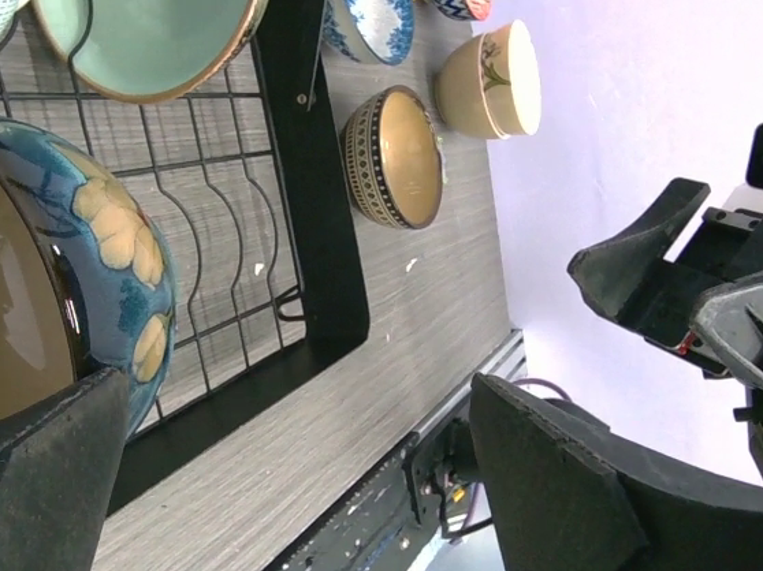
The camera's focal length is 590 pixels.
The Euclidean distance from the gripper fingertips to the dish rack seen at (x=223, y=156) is 22.4 centimetres.
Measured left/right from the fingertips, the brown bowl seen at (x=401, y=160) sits 8.4 centimetres right.
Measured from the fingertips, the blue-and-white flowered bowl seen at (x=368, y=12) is 43.1 centimetres away.
